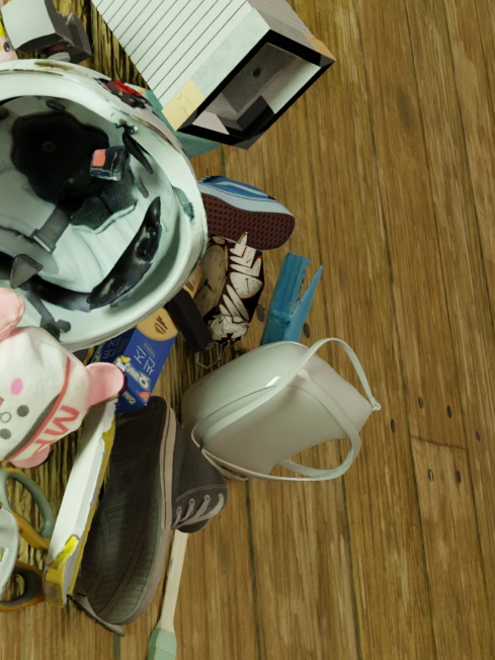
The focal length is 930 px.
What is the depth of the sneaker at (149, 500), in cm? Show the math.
Edges: (191, 440), (74, 596)
Actual size across the line of sight ≈ 19.0 cm
Size in pixels = √((191 − 74)² + (596 − 440)²) = 195 px
Depth = focal length × actual size ÷ size in pixels = 930 × 19.0 ÷ 195 = 90.6 cm
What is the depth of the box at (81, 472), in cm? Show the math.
Edges: (109, 364), (55, 607)
Actual size across the line of sight ≈ 22.1 cm
Size in pixels = √((109 − 55)² + (607 − 364)²) = 249 px
Depth = focal length × actual size ÷ size in pixels = 930 × 22.1 ÷ 249 = 82.5 cm
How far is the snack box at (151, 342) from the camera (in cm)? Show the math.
Edges: (116, 404), (210, 339)
Actual size across the line of sight ≈ 12.1 cm
Size in pixels = √((210 − 116)² + (404 − 339)²) = 114 px
Depth = focal length × actual size ÷ size in pixels = 930 × 12.1 ÷ 114 = 98.7 cm
